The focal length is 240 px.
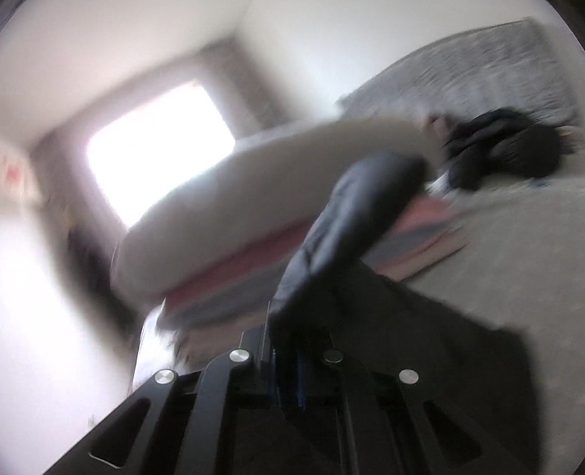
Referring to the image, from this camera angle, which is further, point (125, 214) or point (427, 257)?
point (125, 214)

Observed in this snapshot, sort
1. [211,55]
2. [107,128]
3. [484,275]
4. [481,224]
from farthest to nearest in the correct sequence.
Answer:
[211,55] → [107,128] → [481,224] → [484,275]

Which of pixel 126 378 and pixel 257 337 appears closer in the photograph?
pixel 257 337

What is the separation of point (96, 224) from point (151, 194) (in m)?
0.60

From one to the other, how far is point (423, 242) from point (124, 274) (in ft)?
2.04

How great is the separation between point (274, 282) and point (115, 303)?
1.94m

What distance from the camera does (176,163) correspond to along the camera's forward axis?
202.5 cm

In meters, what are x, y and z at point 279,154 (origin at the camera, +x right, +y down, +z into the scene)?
(-0.022, -0.149, 0.414)

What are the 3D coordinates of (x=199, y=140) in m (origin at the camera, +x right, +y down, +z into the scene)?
(-0.899, -0.964, 2.110)

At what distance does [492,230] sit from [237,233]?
0.59 meters

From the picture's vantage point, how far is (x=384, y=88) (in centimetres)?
120.0

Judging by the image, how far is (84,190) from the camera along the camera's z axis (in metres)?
1.58

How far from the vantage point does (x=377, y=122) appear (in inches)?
16.29

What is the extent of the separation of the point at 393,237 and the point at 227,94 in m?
2.50

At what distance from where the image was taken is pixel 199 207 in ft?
1.36

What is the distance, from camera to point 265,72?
7.253ft

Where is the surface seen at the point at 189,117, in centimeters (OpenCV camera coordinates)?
(-101.9, -122.4, 205.2)

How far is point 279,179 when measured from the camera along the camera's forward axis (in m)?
0.40

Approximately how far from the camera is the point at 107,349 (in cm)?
135.1

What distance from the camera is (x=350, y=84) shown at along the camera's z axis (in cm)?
155.6

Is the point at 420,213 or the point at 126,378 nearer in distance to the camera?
the point at 420,213

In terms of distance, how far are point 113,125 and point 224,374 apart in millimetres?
2654

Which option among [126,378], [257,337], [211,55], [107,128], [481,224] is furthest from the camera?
[211,55]
